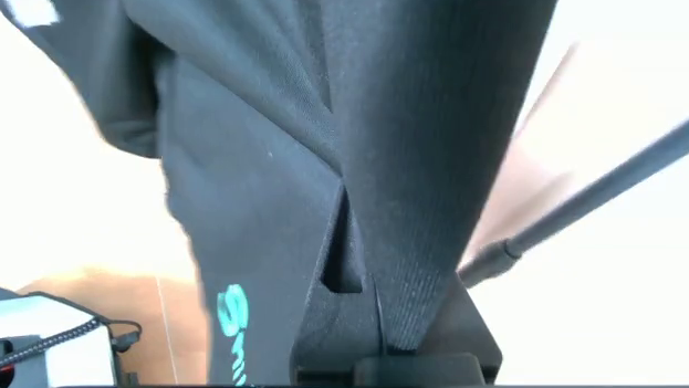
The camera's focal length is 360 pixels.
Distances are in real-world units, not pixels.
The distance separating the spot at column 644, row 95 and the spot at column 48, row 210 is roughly 1.457 metres.
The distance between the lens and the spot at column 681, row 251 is 0.574 metres.
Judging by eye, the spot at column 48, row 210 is 1.056 metres from the camera.
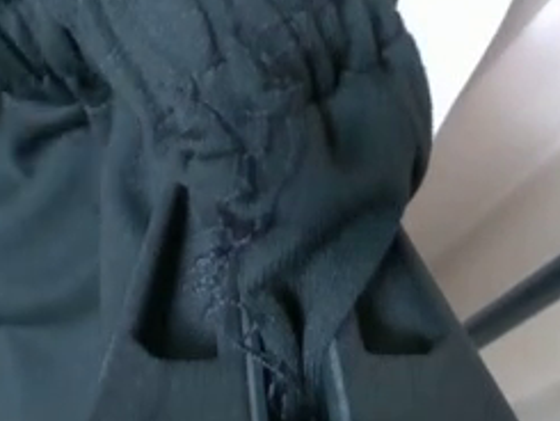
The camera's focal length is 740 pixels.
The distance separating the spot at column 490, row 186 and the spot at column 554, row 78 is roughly 0.170 metres.
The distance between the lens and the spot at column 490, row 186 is 0.928 metres.
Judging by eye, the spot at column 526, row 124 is 0.851 metres from the camera.
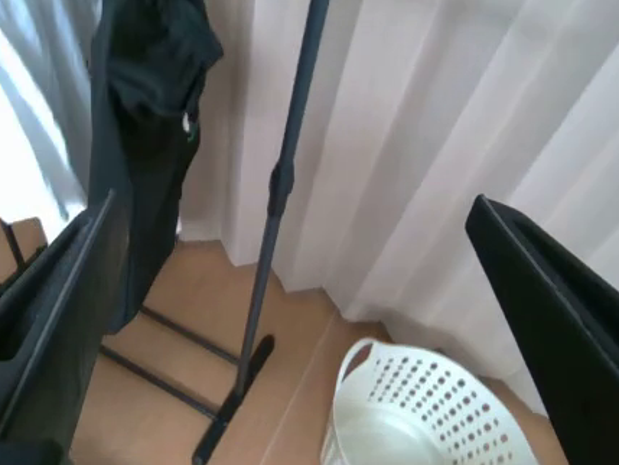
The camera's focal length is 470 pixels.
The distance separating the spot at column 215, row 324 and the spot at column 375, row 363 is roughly 0.503 metres.
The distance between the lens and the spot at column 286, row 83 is 1.013 metres.
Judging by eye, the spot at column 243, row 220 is 1.331 metres from the camera.
